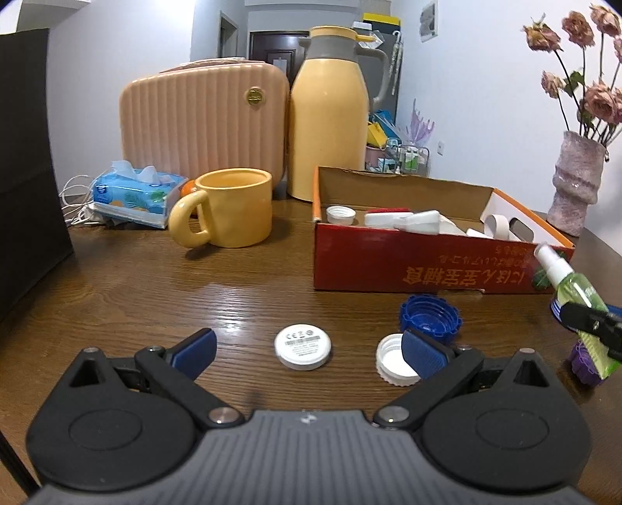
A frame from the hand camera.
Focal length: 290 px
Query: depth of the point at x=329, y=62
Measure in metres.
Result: 0.39 m.
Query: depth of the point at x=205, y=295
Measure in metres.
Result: 0.26 m.
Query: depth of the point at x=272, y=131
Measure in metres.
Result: 0.43 m.
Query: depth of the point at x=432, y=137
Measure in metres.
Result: 1.84 m.
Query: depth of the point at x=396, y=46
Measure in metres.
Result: 2.26 m.
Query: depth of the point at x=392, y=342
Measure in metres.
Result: 0.20 m.
